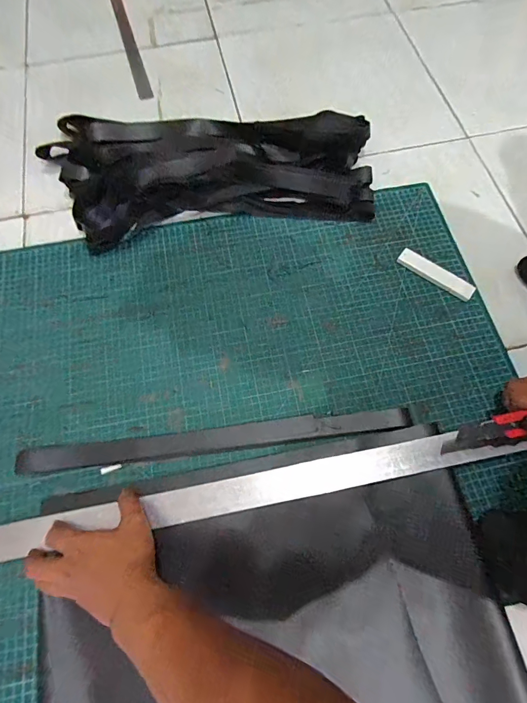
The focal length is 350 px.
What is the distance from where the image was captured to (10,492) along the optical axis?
1.428 feet

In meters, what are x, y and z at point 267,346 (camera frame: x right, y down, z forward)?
(0.006, -0.007, 0.506)

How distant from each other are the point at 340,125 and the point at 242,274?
0.974ft

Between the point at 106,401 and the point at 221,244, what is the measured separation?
0.966ft

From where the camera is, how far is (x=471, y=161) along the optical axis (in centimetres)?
62.6

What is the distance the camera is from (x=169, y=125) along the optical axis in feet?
2.00

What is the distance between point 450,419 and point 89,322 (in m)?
0.53

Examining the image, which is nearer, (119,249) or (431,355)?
(431,355)

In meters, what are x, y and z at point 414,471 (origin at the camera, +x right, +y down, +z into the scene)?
(0.182, 0.145, 0.426)

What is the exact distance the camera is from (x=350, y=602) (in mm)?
396

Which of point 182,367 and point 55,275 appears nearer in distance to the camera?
point 182,367

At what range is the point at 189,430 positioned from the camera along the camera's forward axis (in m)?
0.46

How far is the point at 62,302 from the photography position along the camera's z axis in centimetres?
53.6

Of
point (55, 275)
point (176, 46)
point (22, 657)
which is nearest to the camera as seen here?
point (22, 657)

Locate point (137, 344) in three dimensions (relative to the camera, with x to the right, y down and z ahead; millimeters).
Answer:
(-182, -10, 509)

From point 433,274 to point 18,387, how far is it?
24.44 inches

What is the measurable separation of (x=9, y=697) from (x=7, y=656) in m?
0.04

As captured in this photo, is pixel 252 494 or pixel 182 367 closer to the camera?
pixel 252 494

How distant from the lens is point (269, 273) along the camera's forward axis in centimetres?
54.9

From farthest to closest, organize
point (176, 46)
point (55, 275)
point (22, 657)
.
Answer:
1. point (176, 46)
2. point (55, 275)
3. point (22, 657)

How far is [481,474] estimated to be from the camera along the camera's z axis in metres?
0.44

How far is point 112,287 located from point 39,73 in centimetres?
53.4

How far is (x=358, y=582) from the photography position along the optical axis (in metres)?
0.40
